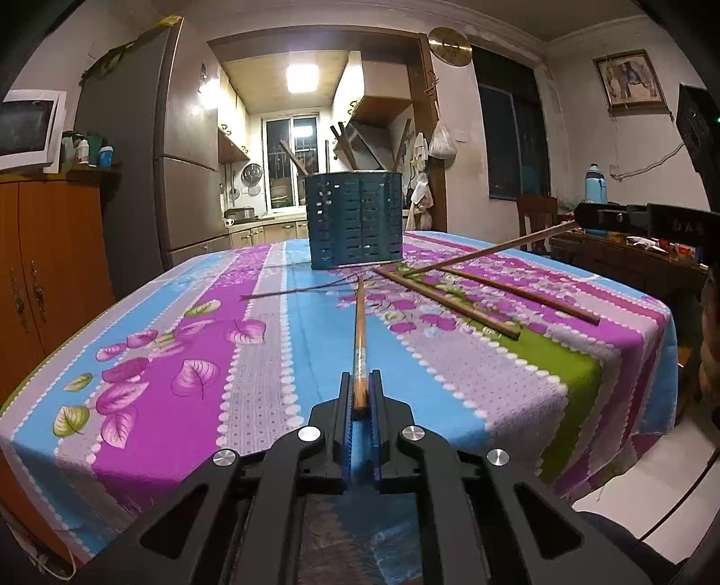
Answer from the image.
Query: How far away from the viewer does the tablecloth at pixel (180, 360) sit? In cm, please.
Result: about 16.9 centimeters
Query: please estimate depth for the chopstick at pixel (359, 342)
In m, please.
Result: about 0.172 meters
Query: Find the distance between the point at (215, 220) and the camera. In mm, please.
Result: about 1176 millimeters
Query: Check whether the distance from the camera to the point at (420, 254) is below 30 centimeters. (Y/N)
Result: N
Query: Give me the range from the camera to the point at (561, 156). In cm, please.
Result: about 167.0 centimeters
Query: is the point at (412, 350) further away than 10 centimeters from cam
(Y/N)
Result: Y
